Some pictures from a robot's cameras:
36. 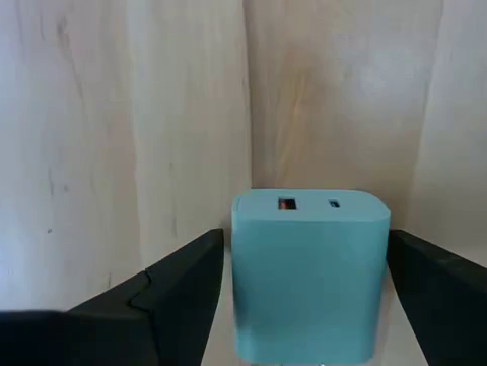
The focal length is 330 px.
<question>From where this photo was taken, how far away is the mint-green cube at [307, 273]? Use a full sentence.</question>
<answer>In camera coordinates, the mint-green cube at [307, 273] has a depth of 85 mm.</answer>
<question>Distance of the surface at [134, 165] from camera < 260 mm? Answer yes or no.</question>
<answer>yes</answer>
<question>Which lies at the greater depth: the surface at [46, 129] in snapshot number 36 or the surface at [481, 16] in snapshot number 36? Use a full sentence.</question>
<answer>Between the surface at [46, 129] in snapshot number 36 and the surface at [481, 16] in snapshot number 36, the one lying at greater depth is the surface at [46, 129] in snapshot number 36.</answer>
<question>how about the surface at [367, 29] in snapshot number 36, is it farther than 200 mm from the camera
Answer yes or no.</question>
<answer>no</answer>
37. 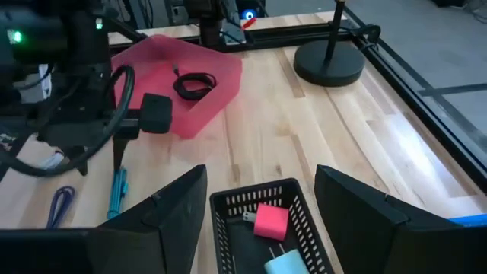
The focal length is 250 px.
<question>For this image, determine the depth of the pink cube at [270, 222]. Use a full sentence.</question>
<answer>Relative to the camera, the pink cube at [270, 222] sits at a depth of 306 mm.</answer>
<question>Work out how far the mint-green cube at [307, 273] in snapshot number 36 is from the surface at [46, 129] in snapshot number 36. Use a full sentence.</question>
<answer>The mint-green cube at [307, 273] in snapshot number 36 and the surface at [46, 129] in snapshot number 36 are 93 mm apart.</answer>
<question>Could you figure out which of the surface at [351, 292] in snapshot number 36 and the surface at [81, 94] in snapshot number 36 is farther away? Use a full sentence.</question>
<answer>Between the surface at [351, 292] in snapshot number 36 and the surface at [81, 94] in snapshot number 36, the object deeper in the scene is the surface at [81, 94] in snapshot number 36.</answer>
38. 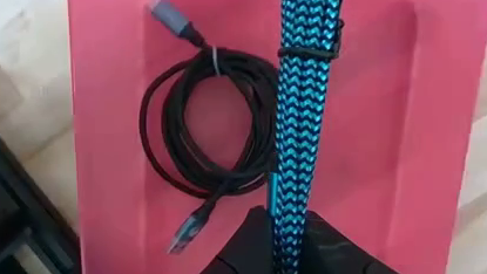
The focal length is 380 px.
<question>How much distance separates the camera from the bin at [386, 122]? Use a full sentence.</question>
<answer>From where the picture was taken, the bin at [386, 122] is about 240 mm away.</answer>
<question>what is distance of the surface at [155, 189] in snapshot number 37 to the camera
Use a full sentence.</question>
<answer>The surface at [155, 189] in snapshot number 37 appears at a camera distance of 382 mm.</answer>
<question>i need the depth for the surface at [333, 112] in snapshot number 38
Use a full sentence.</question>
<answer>The surface at [333, 112] in snapshot number 38 is at a depth of 241 mm.</answer>
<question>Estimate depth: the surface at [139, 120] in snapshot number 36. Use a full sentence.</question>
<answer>In camera coordinates, the surface at [139, 120] in snapshot number 36 has a depth of 106 mm.</answer>
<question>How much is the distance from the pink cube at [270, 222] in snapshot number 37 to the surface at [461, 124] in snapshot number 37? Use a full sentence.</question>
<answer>Going straight from the pink cube at [270, 222] in snapshot number 37 to the surface at [461, 124] in snapshot number 37 covers 1960 mm.</answer>
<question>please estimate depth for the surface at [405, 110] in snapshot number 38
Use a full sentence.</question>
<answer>The surface at [405, 110] in snapshot number 38 appears at a camera distance of 238 mm.</answer>
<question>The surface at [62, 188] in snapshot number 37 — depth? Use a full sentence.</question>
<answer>The surface at [62, 188] in snapshot number 37 sits 377 mm from the camera.</answer>
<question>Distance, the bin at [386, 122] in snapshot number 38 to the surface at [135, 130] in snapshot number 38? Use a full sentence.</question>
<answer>As the crow flies, the bin at [386, 122] in snapshot number 38 to the surface at [135, 130] in snapshot number 38 is 159 mm.</answer>
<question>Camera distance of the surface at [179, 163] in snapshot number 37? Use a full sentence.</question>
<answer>Along the camera's viewing axis, the surface at [179, 163] in snapshot number 37 is 411 mm out.</answer>
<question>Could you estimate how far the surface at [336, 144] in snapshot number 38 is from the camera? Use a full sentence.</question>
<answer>The z-distance from the camera to the surface at [336, 144] in snapshot number 38 is 244 mm.</answer>
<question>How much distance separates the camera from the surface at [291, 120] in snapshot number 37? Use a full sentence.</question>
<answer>The surface at [291, 120] in snapshot number 37 has a depth from the camera of 467 mm.</answer>
